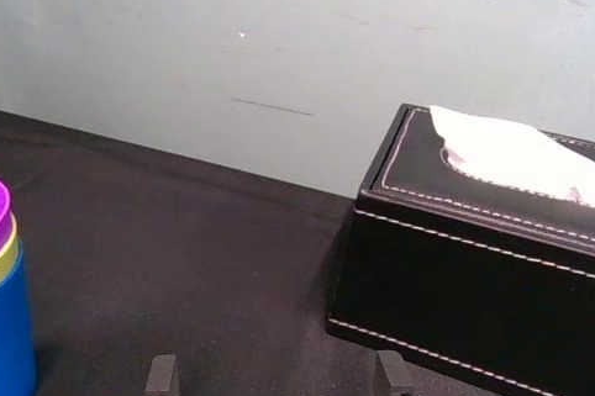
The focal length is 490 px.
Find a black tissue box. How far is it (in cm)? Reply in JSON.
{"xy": [500, 286], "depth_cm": 21.6}
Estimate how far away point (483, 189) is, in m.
0.230
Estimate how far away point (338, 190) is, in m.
0.684
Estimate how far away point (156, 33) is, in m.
0.675
